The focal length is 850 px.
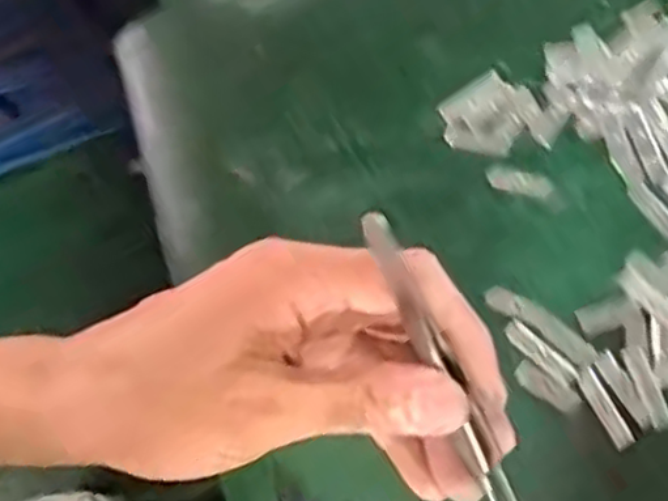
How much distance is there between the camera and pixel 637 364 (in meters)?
0.323

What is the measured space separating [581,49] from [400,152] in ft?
0.295

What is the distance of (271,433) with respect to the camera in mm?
254

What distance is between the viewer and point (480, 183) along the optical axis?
0.349 metres

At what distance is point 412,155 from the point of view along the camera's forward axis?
14.13 inches

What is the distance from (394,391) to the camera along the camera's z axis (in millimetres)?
248

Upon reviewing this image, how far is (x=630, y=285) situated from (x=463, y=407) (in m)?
0.121

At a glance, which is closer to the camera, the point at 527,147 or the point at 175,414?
the point at 175,414

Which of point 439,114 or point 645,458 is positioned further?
point 439,114

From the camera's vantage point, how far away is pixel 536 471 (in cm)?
32.2

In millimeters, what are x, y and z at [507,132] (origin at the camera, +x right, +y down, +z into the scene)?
(74, -50, 354)

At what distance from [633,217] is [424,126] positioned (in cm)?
9.6

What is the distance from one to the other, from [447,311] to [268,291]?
0.054 meters

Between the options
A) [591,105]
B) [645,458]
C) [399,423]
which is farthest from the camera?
[591,105]

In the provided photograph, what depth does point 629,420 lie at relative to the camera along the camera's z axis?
0.320 metres

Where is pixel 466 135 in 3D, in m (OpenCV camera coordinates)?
(0.056, -0.049, 0.356)

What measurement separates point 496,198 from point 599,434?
0.104m

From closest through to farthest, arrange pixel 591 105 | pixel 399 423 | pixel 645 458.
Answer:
pixel 399 423 → pixel 645 458 → pixel 591 105

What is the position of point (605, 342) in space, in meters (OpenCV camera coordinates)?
(0.108, 0.036, 0.327)

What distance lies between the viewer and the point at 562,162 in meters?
0.346

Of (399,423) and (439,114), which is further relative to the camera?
(439,114)

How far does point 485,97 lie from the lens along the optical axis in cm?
35.8
